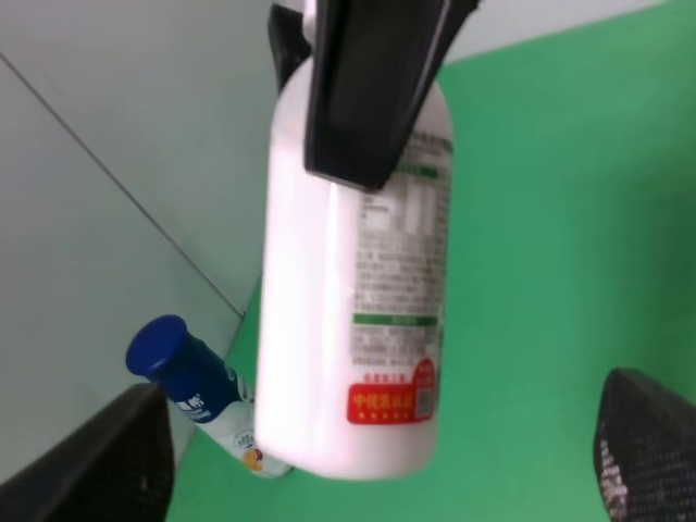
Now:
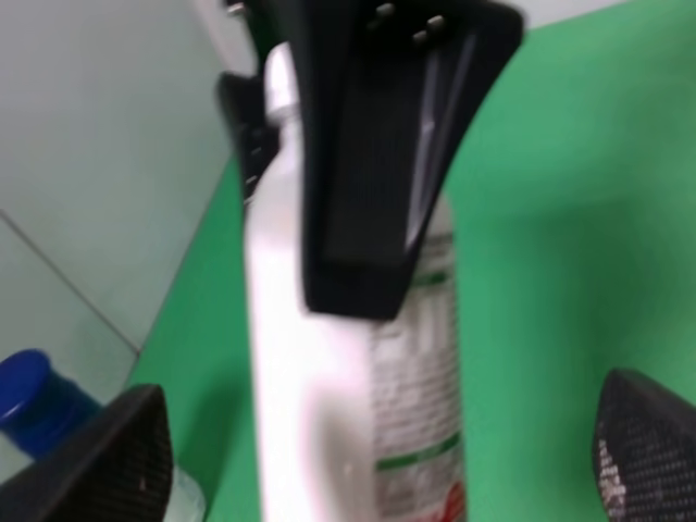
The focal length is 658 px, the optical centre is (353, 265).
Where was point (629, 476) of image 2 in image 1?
on the gripper
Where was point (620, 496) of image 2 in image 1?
on the gripper
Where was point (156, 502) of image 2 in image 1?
on the gripper
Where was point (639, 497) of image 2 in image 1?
on the gripper
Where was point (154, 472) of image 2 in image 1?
on the gripper
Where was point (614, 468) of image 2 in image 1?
on the gripper
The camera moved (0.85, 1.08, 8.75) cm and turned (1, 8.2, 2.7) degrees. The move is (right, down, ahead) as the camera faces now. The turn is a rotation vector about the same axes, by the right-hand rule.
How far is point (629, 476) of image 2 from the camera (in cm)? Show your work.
In image 1: it moves with the camera, so can't triangulate
Depth ≈ 9.5 cm
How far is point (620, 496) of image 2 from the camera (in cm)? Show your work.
In image 1: it moves with the camera, so can't triangulate
Depth ≈ 8.7 cm
